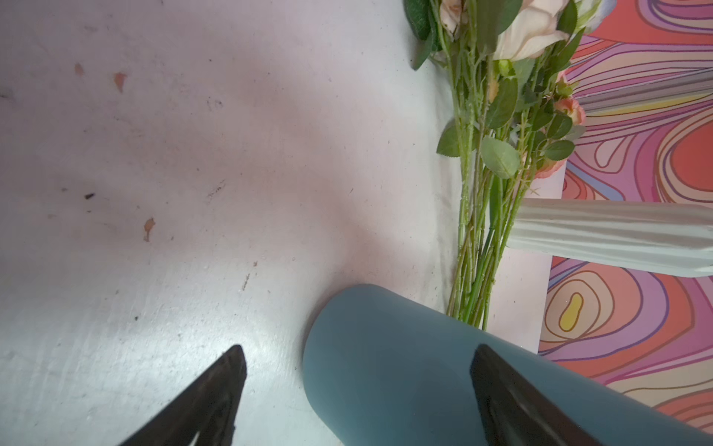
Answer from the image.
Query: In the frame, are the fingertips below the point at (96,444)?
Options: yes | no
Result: no
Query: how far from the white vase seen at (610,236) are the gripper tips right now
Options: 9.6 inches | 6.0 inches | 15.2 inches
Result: 15.2 inches
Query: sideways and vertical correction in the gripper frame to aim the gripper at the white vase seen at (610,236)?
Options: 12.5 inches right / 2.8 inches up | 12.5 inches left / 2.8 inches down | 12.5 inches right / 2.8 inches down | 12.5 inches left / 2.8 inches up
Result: 12.5 inches right / 2.8 inches down
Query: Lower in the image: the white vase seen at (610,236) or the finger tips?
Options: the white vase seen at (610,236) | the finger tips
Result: the finger tips
